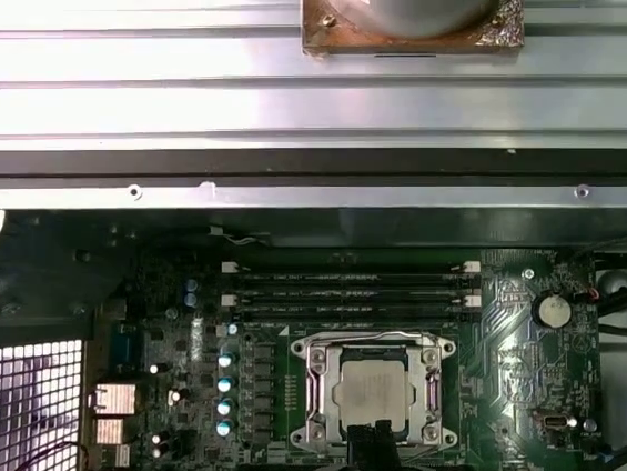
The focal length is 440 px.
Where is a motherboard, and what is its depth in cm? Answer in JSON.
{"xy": [260, 349], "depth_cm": 27.2}
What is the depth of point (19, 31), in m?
0.318
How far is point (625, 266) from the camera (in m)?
0.296
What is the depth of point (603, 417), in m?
0.272
